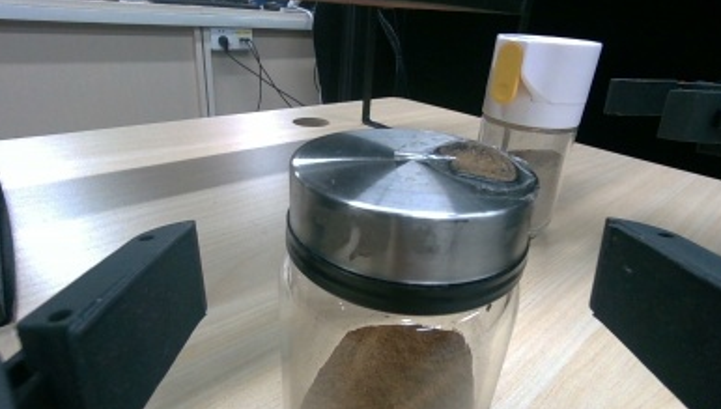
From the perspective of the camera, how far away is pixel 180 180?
0.348 m

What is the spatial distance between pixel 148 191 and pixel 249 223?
0.099 meters

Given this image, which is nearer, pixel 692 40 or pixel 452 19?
pixel 692 40

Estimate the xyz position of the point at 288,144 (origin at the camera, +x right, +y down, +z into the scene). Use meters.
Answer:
(-0.083, -0.069, 0.468)

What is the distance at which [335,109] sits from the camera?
666mm

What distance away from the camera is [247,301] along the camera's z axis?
211 millimetres

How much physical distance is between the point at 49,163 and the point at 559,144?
0.422m

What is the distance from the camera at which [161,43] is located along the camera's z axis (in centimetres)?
151.0

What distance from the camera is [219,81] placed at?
1.716 metres

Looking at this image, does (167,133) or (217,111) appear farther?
(217,111)

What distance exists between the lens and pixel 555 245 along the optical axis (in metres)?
0.299

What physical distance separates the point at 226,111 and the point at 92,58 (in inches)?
20.95

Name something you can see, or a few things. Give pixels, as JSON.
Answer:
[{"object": "steel lid", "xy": [408, 210]}]

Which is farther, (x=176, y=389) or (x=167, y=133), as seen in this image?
(x=167, y=133)

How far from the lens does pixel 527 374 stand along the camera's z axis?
0.184 metres

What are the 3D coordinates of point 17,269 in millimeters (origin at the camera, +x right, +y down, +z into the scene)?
(-187, 36, 221)

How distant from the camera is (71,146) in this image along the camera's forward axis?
402 millimetres

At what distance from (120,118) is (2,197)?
141.2cm
